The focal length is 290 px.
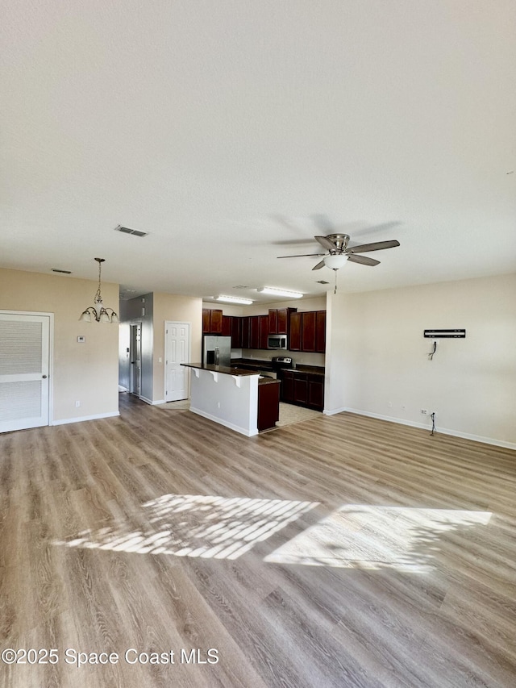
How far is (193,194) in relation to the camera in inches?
89.0

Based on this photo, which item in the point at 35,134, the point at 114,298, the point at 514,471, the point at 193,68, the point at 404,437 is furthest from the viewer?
the point at 114,298

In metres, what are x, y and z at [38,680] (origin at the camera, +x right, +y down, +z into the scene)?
(-1.09, 1.66, 1.44)

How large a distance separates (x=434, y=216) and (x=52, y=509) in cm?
449

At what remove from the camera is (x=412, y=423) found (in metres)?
5.81

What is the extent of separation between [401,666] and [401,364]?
509cm

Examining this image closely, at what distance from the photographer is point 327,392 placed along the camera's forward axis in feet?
21.6

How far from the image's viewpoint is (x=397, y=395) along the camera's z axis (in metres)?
6.04

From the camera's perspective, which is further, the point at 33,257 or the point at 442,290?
the point at 442,290

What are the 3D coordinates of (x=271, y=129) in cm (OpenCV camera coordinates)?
(7, -115, 156)

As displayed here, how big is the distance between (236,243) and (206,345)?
4.98m

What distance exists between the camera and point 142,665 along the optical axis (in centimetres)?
153

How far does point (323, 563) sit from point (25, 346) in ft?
18.6

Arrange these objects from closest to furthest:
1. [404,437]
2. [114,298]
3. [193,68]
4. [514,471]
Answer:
1. [193,68]
2. [514,471]
3. [404,437]
4. [114,298]

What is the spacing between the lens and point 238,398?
543 cm

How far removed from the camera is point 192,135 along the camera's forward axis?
5.30ft

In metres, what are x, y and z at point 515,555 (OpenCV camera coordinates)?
(2.09, 1.71, 2.36)

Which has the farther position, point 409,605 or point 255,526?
point 255,526

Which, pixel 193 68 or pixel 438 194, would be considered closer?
pixel 193 68

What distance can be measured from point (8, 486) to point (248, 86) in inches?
171

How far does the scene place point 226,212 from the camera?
2.56m

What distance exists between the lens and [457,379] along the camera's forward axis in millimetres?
5230

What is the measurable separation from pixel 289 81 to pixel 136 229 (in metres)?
2.20
